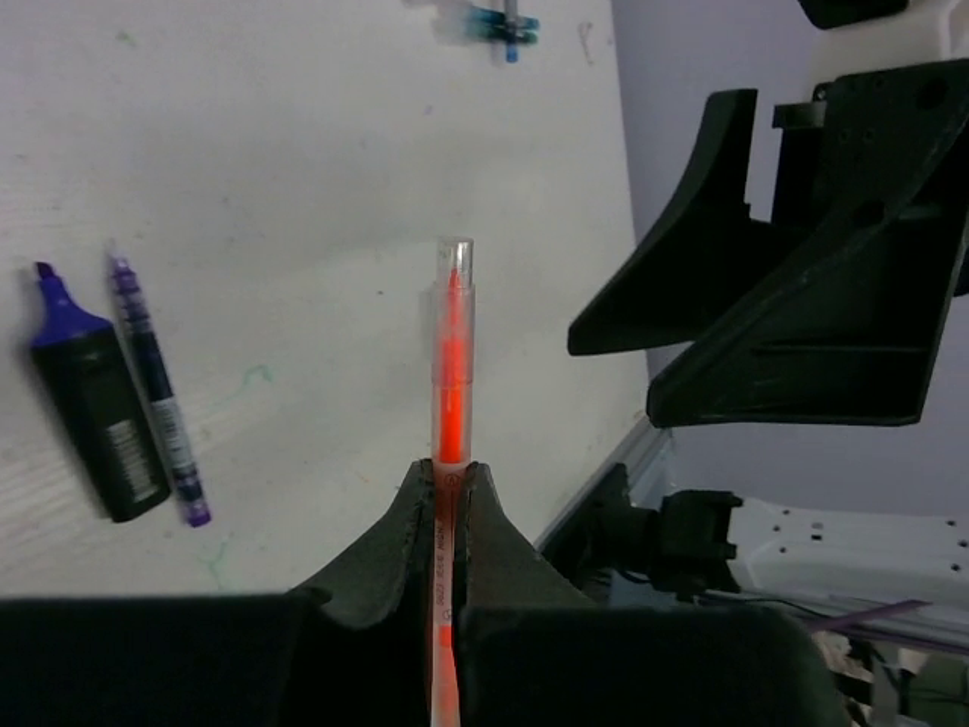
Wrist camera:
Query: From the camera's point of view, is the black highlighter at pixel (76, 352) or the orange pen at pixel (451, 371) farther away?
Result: black highlighter
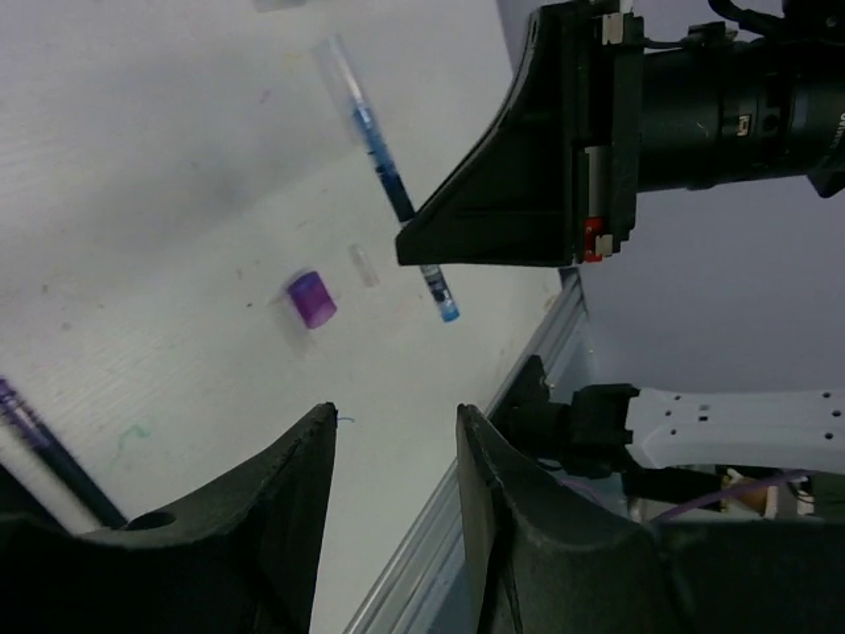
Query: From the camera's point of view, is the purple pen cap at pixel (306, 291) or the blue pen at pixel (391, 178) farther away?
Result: purple pen cap
